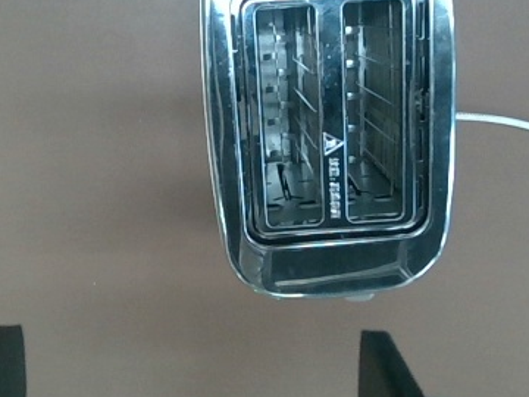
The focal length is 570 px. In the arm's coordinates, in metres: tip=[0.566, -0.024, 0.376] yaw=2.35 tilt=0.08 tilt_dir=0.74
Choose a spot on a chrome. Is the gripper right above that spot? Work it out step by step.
Chrome: at (329, 63)
Where the gripper would land: (215, 167)
Gap right in the image ≈ 0.070 m
Gap up in the image ≈ 0.065 m
Image right, in the arm's axes = (cos(yaw), sin(yaw)) = (cos(2.35), sin(2.35)) = (-0.703, 0.711)
Image up, in the arm's axes = (-sin(yaw), cos(yaw)) = (-0.711, -0.703)
Move = gap right × image right + gap up × image up = 0.070 × (-0.703, 0.711) + 0.065 × (-0.711, -0.703) = (-0.095, 0.004) m
Target = tip + move = (0.566, -0.024) + (-0.095, 0.004) = (0.471, -0.020) m
Distance to move = √((-0.095)² + 0.004²) = 0.095 m
Lined up (within 0.02 m)? 0.095 ≥ 0.02, so no
